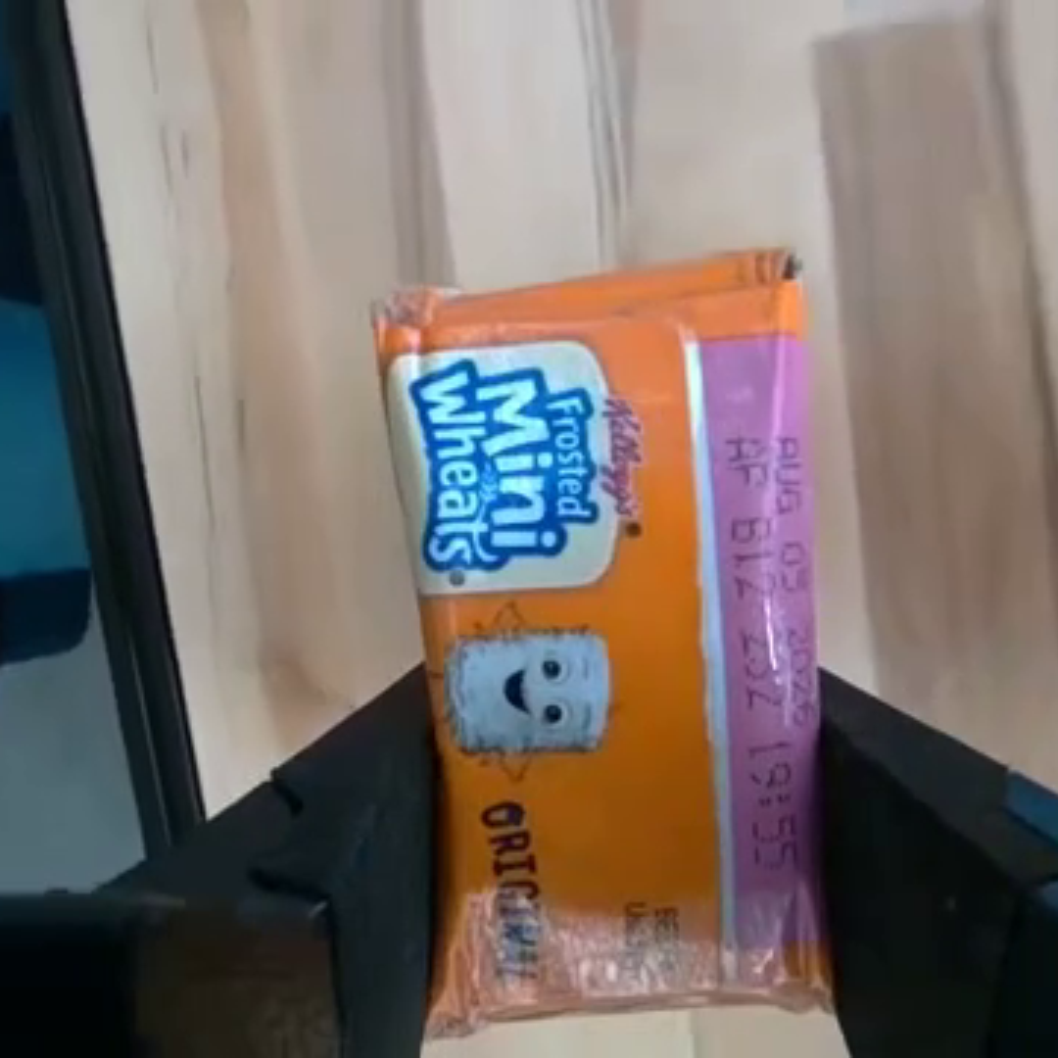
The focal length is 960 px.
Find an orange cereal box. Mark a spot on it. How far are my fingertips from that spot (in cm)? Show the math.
Where the fingertips would meet: pixel (624, 693), depth ≈ 10.9 cm
Orange cereal box: pixel (595, 398), depth ≈ 8.3 cm
Ahead = object depth - fingertip depth = 8.3 - 10.9 = -2.6 cm
Right of the fingertips ≈ -0.5 cm
Down from the fingertips ≈ -3.0 cm
Total distance = √(ahead² + right² + down²) = √((-2.6)² + (-0.5)² + (-3.0)²) = 4.0 cm
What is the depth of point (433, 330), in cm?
8.4
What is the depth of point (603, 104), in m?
0.222
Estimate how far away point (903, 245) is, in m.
0.212
